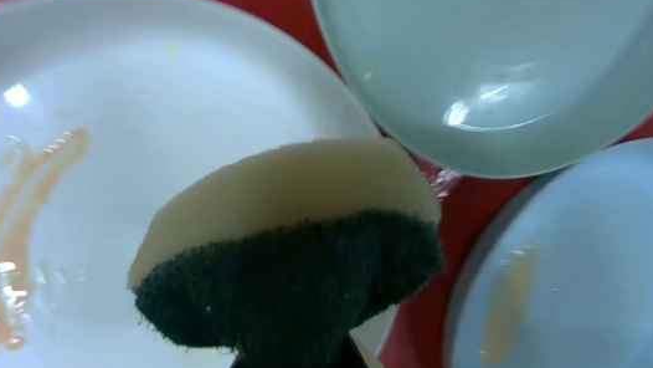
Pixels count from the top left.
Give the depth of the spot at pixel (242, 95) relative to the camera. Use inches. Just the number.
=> 5.9
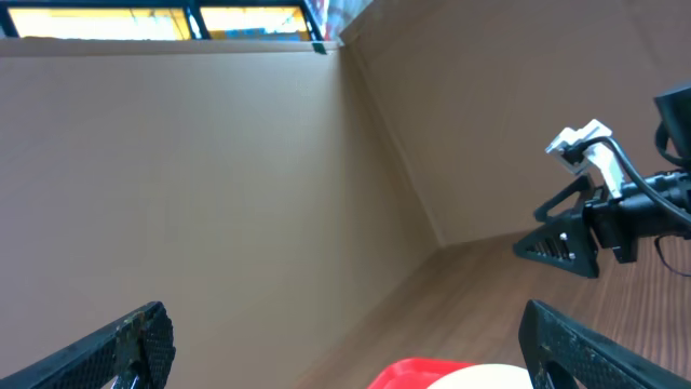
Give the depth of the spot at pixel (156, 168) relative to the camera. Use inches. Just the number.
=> 25.0
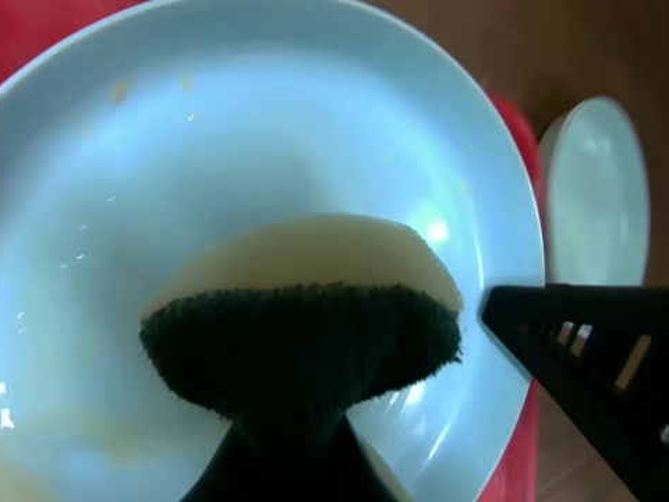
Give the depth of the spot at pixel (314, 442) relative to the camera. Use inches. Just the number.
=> 2.7
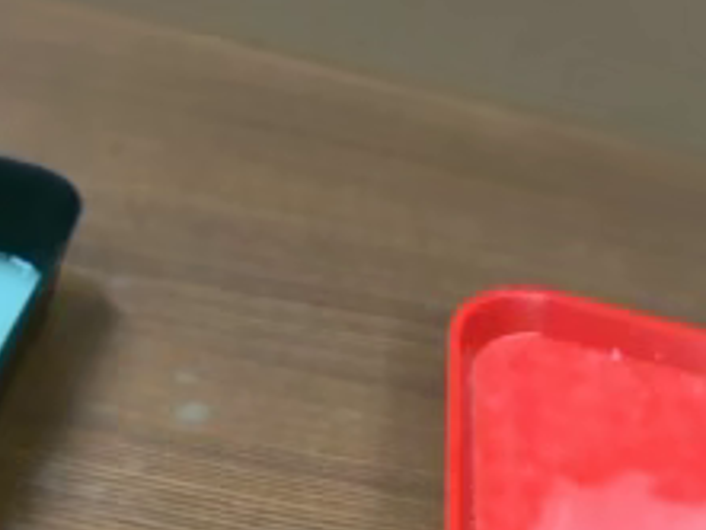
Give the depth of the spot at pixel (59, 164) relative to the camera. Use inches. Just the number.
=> 18.0
